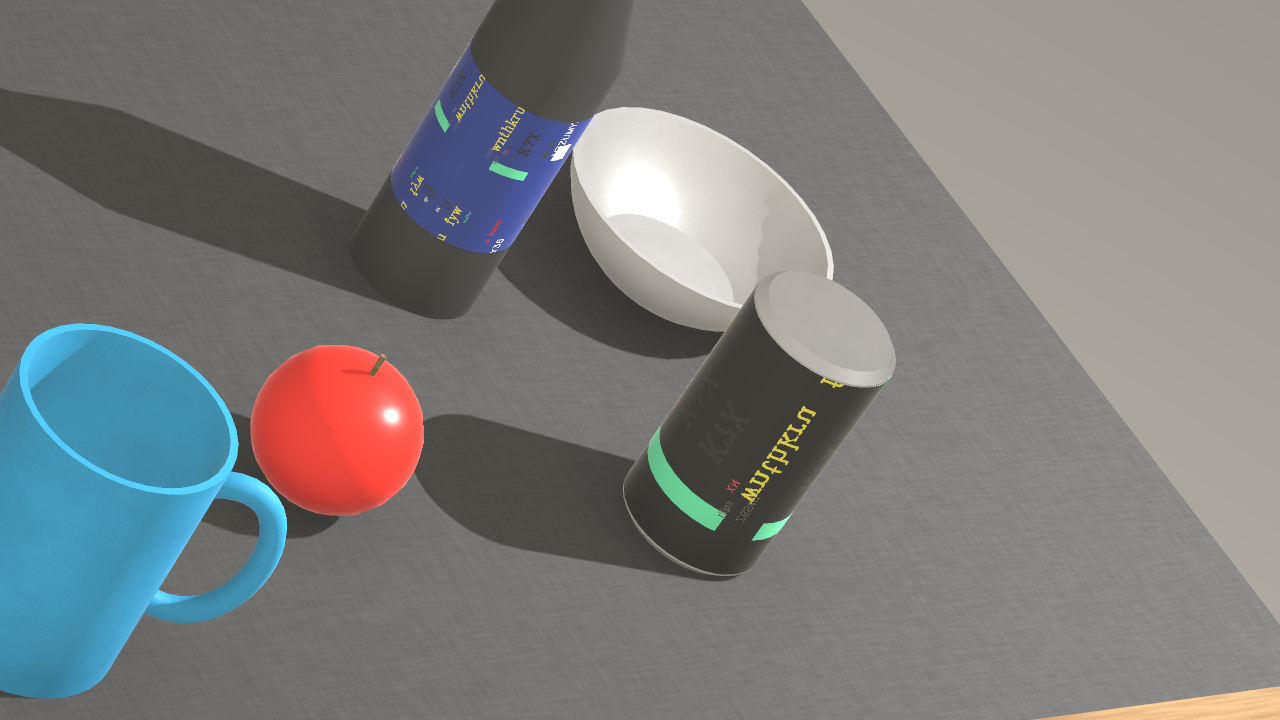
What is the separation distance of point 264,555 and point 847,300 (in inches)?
12.66

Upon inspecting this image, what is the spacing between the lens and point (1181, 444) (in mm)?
3725

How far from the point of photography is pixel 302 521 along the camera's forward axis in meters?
1.642

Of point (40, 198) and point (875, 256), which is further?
point (875, 256)

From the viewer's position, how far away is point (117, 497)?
1.434 meters

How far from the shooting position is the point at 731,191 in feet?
6.340

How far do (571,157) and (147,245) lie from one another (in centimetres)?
27.6

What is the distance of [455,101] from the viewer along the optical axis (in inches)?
68.33

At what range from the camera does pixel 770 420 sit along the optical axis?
5.557 feet

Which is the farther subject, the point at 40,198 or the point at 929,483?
the point at 929,483

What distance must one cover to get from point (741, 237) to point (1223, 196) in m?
2.253

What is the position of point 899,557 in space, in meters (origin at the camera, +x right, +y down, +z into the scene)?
(0.113, 0.086, 1.829)

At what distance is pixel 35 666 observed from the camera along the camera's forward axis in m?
1.482

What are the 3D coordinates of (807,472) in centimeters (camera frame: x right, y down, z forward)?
(6.9, 4.6, 171.6)

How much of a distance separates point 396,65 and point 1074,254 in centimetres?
202.9

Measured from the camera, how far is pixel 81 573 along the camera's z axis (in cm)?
145.5

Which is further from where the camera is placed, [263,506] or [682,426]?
[682,426]
